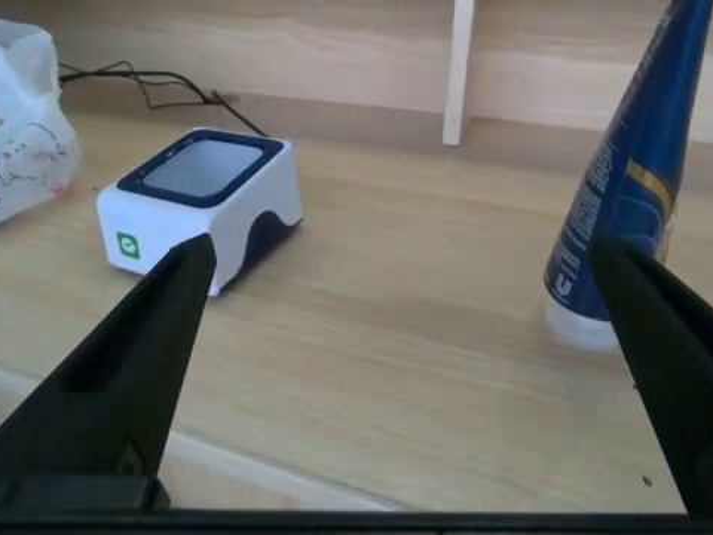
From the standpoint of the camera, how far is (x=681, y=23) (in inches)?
6.34

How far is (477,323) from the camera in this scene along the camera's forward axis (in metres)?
0.289

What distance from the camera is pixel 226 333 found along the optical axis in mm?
288

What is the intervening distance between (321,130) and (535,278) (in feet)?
1.113

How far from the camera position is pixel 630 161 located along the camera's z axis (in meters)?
0.197

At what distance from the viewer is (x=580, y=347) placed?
26.9 centimetres

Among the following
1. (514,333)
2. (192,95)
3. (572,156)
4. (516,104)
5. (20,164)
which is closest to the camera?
(514,333)

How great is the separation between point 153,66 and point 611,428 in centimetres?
76.0

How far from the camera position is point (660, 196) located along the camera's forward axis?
0.201 meters

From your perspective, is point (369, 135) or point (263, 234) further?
point (369, 135)

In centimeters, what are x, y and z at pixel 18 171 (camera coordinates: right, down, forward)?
(-27.3, -7.8, 39.5)

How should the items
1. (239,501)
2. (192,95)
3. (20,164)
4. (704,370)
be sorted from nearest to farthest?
1. (704,370)
2. (239,501)
3. (20,164)
4. (192,95)

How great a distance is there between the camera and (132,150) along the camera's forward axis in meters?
0.529

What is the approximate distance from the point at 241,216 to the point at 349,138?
266mm

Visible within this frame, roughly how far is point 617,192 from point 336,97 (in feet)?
1.663

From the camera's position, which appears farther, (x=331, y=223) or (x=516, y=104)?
(x=516, y=104)

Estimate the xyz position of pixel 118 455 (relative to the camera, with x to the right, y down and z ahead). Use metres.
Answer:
(-0.037, 0.029, 0.075)

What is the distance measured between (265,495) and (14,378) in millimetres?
163

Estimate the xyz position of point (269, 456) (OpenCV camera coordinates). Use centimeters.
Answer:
(-4.0, 8.6, 22.1)

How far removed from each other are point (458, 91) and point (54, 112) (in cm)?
37.7

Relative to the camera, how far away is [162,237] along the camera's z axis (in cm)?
30.2

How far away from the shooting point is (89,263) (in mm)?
353

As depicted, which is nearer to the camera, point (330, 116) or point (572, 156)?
point (572, 156)
